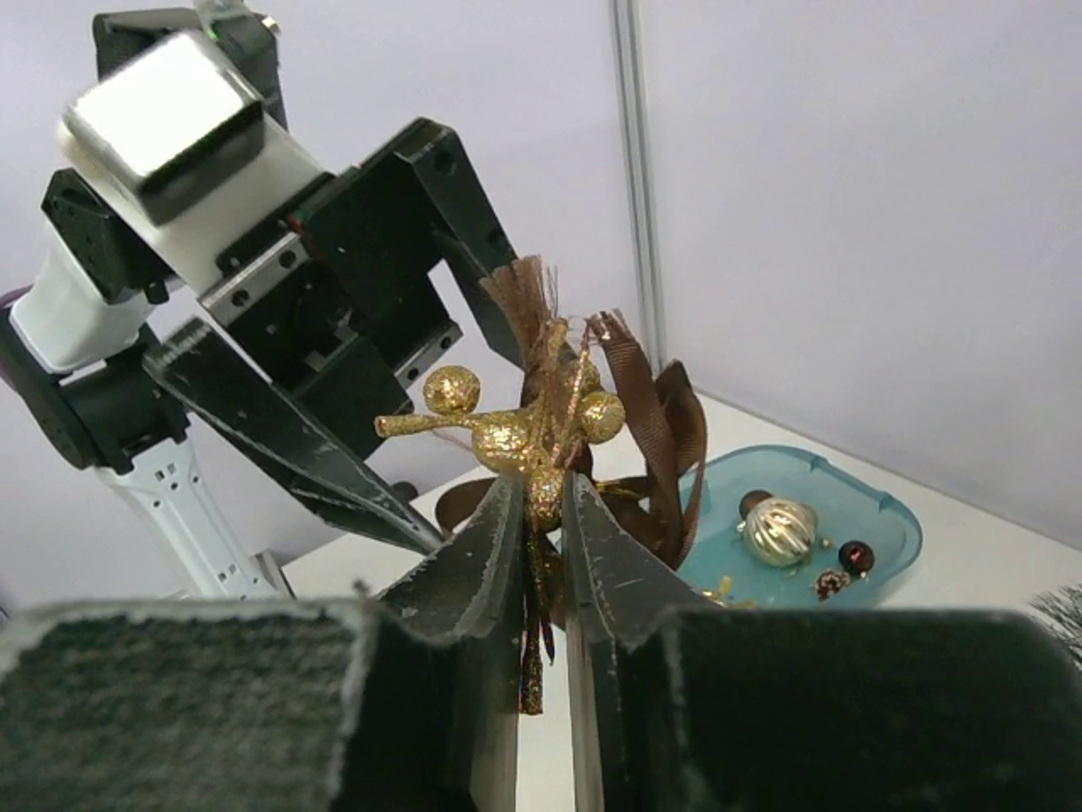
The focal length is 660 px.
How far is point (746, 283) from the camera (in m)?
0.979
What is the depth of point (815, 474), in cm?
79.1
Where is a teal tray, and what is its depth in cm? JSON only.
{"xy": [854, 511], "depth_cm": 74.8}
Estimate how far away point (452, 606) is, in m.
0.075
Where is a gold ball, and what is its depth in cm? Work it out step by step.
Location: (452, 388)
Endpoints: (423, 390), (479, 390)
Size in the image = 479 − 423 = 56 px
Actual size ≈ 1.4 cm
Depth = focal length × actual size / size in the image = 660 × 1.4 / 56 = 16.5 cm
